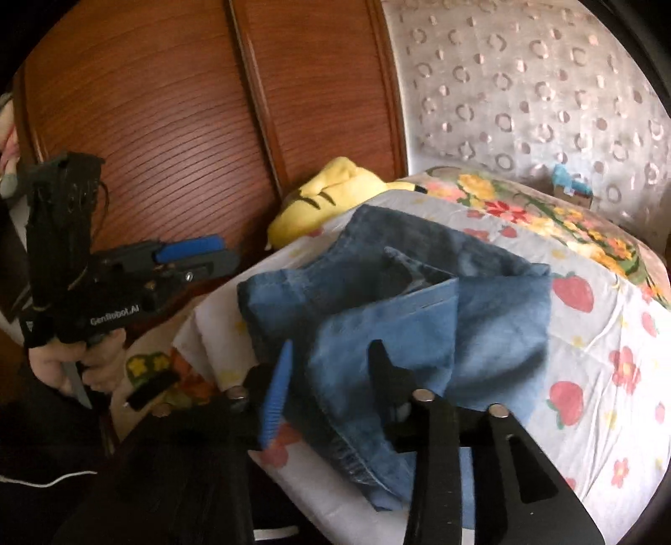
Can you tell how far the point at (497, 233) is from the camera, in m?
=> Measured from the camera, the point at (497, 233) is 0.341m away.
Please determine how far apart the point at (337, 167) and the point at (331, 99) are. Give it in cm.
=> The segment joining the point at (337, 167) and the point at (331, 99) has a length of 38.2cm.
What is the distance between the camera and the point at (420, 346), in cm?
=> Relative to the camera, the point at (420, 346) sits at a depth of 19.3cm.
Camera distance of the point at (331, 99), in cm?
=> The point at (331, 99) lies at roughly 82.2cm from the camera.
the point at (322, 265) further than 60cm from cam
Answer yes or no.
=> no
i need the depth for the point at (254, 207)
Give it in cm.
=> The distance from the camera to the point at (254, 207) is 84.7cm.
